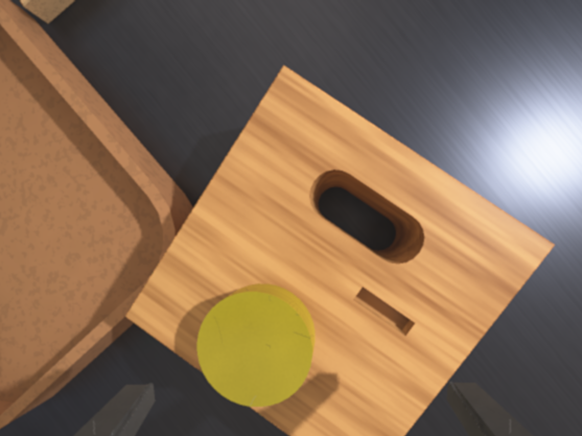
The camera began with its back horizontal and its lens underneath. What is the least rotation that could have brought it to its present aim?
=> 7 degrees.
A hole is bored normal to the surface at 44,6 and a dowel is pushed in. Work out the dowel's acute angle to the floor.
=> 0 degrees.
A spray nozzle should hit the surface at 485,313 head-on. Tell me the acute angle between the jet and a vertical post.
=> 0 degrees.
